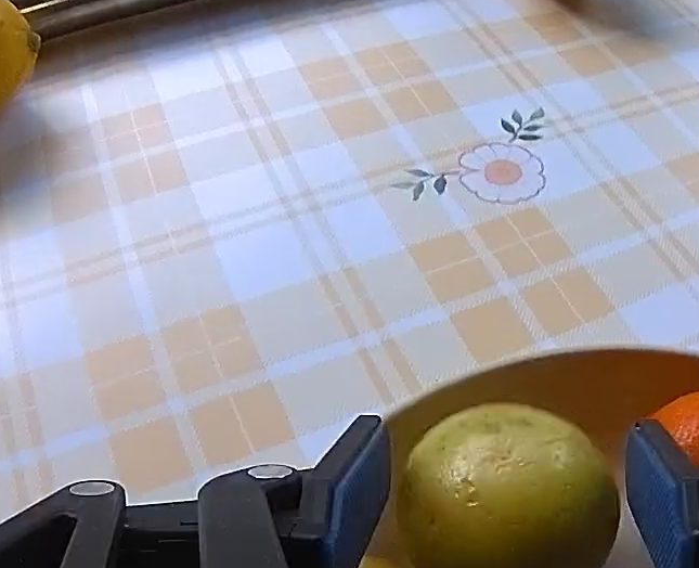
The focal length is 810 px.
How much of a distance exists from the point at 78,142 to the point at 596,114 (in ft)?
0.649

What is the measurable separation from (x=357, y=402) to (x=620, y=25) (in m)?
0.224

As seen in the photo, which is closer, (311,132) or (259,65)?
(311,132)

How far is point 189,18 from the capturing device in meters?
0.340

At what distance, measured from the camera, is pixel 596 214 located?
266 mm

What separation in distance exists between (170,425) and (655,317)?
14.8 centimetres

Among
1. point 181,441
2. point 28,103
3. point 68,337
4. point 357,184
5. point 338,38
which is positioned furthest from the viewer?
point 338,38

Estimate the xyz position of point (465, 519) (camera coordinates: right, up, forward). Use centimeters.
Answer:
(1.9, -4.2, 13.8)

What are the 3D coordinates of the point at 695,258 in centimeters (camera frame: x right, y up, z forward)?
(11.4, 0.8, 25.3)

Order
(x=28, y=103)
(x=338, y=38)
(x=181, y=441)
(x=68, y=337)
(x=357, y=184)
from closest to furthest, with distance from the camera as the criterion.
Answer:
1. (x=181, y=441)
2. (x=68, y=337)
3. (x=357, y=184)
4. (x=28, y=103)
5. (x=338, y=38)

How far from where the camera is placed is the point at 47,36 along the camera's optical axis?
32.3 cm

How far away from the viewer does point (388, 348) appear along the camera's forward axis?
0.234m

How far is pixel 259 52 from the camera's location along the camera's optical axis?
0.324 metres

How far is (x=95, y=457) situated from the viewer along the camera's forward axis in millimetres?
212

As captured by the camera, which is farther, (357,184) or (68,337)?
(357,184)

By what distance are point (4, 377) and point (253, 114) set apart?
0.440 ft

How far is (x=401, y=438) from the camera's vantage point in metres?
0.186

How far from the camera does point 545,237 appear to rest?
259 millimetres

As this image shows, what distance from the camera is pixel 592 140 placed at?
0.290 metres

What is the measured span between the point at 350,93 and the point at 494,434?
19.1 centimetres

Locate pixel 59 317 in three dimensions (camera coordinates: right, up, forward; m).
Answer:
(-0.091, -0.011, 0.241)

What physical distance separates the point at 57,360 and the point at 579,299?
0.160 metres

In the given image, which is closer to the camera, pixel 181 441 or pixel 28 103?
pixel 181 441
